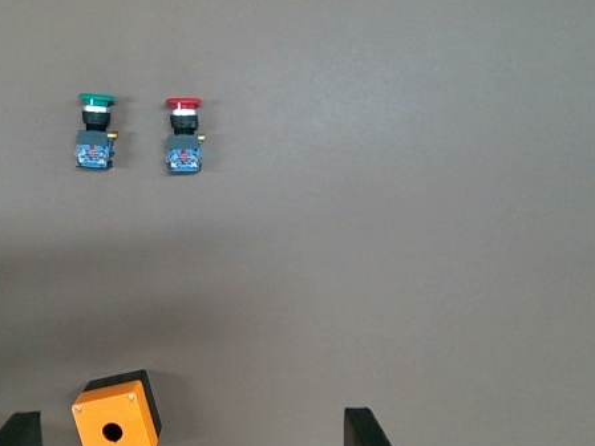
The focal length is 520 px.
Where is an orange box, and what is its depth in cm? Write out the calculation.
Position in the image: (117, 421)
Opposite edges: (78, 430), (156, 413)
Size in the image = sqrt((156 - 78)^2 + (430 - 413)^2) = 80 px
Physical size ≈ 8.6 cm
Distance = focal length * physical size / size in the image = 520 * 8.6 / 80 = 55.9 cm
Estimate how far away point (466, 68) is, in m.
0.545
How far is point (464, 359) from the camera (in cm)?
59.0
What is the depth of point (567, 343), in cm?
58.3
